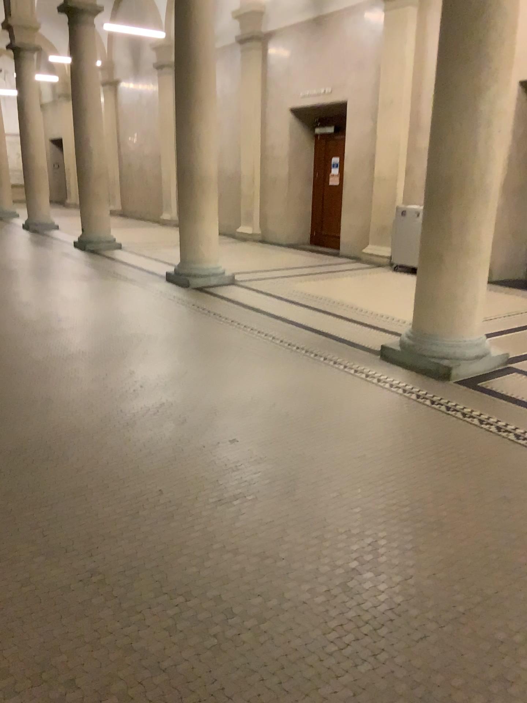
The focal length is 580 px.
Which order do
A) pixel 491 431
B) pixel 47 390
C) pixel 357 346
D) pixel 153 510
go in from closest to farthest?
pixel 153 510
pixel 491 431
pixel 47 390
pixel 357 346

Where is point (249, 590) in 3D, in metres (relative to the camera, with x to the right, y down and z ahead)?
(-0.05, 0.90, 2.13)

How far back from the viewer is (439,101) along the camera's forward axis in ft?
13.5

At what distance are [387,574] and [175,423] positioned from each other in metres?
1.66

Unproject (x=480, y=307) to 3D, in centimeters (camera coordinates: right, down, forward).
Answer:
(170, -28, 454)

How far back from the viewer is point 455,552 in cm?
237

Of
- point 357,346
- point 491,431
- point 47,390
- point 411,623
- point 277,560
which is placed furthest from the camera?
point 357,346

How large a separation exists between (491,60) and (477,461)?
108 inches

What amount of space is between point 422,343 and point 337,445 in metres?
1.57

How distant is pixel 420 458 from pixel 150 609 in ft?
5.53

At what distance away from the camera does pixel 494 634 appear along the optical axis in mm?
1941

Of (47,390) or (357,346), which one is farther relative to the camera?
(357,346)

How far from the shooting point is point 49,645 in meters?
1.87

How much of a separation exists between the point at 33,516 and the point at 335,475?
143 cm

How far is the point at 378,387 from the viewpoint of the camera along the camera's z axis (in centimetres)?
415

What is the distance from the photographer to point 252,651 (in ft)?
6.10

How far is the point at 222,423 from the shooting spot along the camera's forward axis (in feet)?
11.5

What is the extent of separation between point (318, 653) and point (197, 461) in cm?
136

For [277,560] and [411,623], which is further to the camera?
[277,560]

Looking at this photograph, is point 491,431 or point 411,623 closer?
point 411,623

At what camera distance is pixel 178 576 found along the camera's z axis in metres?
2.19

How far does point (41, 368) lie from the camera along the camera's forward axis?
14.3ft

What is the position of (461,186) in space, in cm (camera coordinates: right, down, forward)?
(144, -114, 423)
